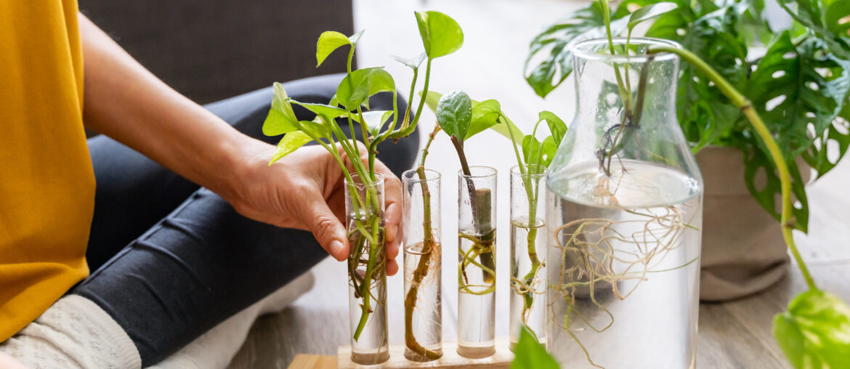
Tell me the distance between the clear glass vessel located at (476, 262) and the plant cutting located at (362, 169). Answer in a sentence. It's about 12 cm.
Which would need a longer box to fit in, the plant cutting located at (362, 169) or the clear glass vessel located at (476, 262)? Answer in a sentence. The plant cutting comes out bigger.
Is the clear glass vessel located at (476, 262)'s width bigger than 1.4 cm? yes
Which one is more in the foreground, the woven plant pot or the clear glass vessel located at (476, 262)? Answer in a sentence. The clear glass vessel sits closer.
